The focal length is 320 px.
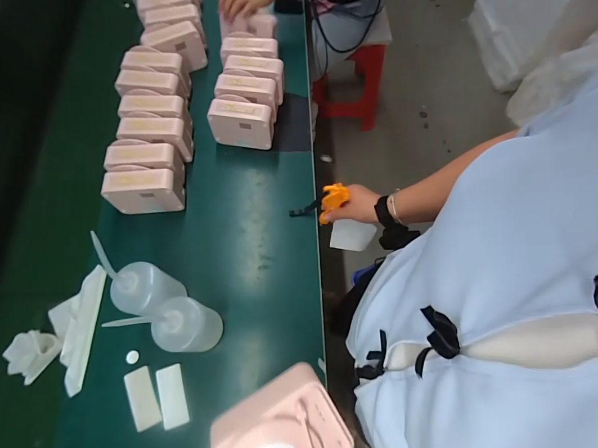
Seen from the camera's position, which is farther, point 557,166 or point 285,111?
point 285,111

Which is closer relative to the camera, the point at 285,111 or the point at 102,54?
the point at 285,111

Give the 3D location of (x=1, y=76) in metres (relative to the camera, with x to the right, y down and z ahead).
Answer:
(-1.267, -0.632, 1.365)

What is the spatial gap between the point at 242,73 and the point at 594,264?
66.5cm

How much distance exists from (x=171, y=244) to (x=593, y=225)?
64.8 cm

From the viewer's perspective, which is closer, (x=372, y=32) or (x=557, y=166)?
(x=557, y=166)

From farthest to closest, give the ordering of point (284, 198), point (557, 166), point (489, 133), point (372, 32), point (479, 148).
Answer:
point (489, 133) > point (372, 32) > point (284, 198) > point (479, 148) > point (557, 166)

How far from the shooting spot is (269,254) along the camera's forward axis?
0.640 metres

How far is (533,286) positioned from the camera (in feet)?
0.618

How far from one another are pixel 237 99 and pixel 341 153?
3.607 feet

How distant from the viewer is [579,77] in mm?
1148

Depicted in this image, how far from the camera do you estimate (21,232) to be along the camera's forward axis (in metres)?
0.631

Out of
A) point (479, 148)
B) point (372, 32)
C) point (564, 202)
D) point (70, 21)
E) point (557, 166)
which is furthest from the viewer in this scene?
point (70, 21)

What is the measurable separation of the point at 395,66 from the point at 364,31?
0.487 metres

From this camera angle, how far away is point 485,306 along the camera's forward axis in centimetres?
20.7

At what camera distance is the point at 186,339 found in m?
0.458

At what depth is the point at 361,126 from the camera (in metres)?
1.563

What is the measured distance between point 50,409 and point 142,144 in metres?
0.479

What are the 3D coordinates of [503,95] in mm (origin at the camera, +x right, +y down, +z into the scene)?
(1050, -662, 1654)

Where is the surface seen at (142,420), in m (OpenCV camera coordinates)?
(-0.247, 0.309, 0.508)

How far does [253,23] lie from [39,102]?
1.361 metres

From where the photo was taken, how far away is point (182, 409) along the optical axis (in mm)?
524

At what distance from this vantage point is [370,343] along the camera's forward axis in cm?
33.1
